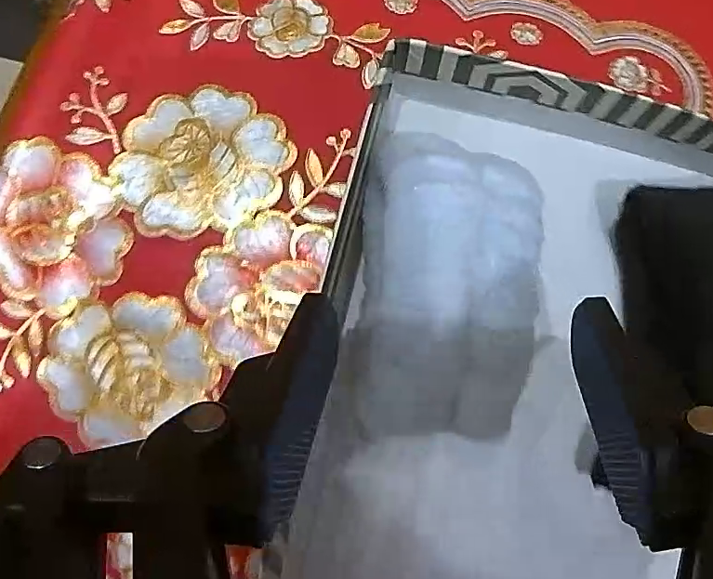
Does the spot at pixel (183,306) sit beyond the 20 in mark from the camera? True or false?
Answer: False.
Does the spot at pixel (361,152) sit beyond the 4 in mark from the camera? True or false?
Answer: True.
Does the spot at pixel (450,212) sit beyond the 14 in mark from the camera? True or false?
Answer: False.
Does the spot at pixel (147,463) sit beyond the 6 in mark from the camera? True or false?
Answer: False.
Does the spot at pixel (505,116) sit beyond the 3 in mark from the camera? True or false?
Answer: True.
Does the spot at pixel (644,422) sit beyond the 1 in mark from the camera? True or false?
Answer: True.
